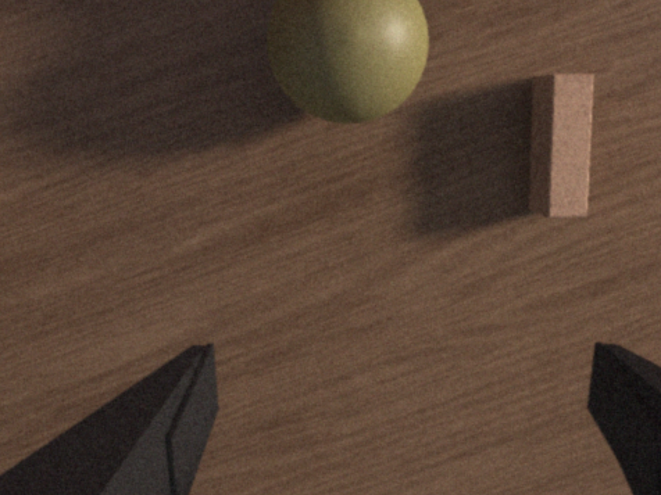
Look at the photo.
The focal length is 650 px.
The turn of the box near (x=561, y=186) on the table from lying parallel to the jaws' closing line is 89 deg.
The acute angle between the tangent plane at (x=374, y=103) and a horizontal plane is 54 deg.
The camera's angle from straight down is 13 deg.
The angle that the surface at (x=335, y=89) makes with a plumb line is 52 deg.
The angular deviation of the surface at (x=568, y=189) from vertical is 90 deg.
